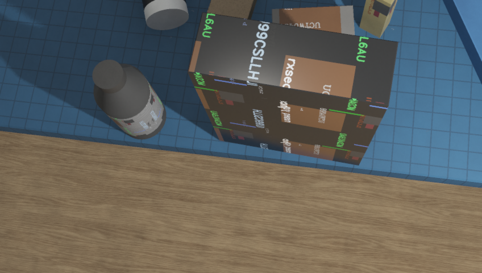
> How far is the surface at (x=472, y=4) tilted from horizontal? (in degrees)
0
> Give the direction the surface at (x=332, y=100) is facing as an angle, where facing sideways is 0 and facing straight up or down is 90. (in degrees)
0
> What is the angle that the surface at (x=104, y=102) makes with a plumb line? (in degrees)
28
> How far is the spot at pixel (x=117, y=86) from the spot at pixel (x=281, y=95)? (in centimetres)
17.2
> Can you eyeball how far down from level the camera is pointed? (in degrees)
74
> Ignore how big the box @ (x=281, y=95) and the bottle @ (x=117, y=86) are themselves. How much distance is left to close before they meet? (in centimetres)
6.8
